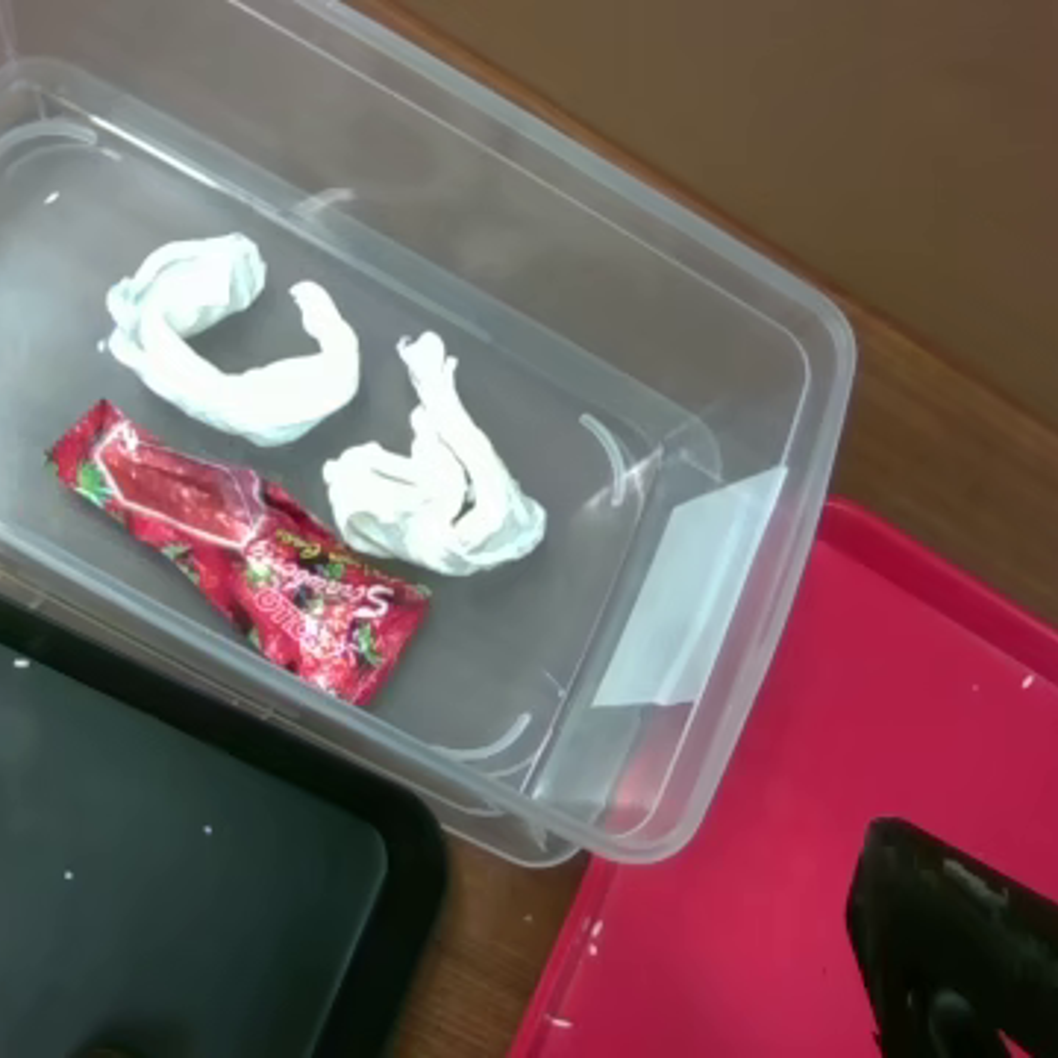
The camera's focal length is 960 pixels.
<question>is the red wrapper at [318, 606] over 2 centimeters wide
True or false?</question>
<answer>true</answer>
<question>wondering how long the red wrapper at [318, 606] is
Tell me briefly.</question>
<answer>Taking its longest dimension, the red wrapper at [318, 606] measures about 13.5 centimeters.</answer>
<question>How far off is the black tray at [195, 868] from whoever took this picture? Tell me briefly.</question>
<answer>The camera sees the black tray at [195, 868] at a depth of 30.6 centimeters.</answer>
